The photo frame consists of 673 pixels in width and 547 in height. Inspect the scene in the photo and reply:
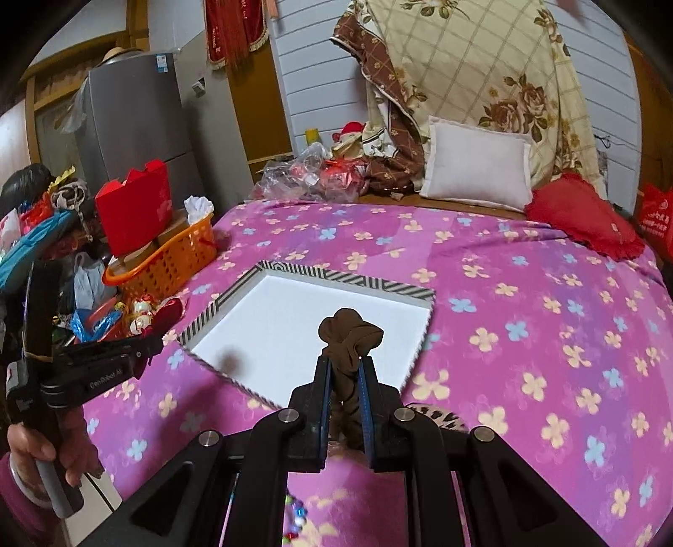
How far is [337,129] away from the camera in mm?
1023

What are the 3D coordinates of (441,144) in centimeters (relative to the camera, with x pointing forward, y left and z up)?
(79.0, -38.4, 57.5)

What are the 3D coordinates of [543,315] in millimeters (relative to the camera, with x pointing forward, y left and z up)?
(309, -315, -25)

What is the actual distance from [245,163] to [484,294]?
4.846ft

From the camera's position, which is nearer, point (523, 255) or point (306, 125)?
point (523, 255)

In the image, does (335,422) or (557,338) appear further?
(557,338)

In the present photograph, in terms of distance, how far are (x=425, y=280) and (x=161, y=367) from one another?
47.1 centimetres

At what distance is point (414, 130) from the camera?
0.795 m

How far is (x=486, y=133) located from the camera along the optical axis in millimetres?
712

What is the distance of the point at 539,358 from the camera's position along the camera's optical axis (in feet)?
0.845

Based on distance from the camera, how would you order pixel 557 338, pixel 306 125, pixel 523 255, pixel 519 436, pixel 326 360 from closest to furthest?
pixel 326 360
pixel 519 436
pixel 557 338
pixel 523 255
pixel 306 125

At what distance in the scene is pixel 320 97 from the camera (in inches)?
37.17

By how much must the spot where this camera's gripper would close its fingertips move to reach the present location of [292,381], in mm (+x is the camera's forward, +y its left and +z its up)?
(176, 59, -65)

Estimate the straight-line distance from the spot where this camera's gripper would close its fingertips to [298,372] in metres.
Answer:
0.200

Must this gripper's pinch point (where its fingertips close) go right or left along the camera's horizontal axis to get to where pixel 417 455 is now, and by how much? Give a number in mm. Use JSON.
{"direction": "right", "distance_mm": 20}

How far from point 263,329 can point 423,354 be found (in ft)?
0.767

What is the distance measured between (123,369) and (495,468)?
21.9 cm

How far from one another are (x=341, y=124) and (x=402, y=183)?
1.572 ft

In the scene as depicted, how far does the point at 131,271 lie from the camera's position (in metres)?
0.398

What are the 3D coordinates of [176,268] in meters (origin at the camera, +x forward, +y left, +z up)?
(0.521, 0.382, 0.072)

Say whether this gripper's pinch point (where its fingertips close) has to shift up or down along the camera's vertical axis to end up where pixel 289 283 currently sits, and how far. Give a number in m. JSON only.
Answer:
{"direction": "up", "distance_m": 0.064}

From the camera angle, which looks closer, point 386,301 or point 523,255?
point 386,301

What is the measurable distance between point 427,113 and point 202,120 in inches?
53.18

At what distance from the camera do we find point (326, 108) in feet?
3.193

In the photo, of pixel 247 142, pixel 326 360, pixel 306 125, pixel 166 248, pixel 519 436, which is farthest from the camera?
pixel 247 142

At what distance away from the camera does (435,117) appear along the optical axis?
0.791 m

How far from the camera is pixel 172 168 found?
1030 millimetres
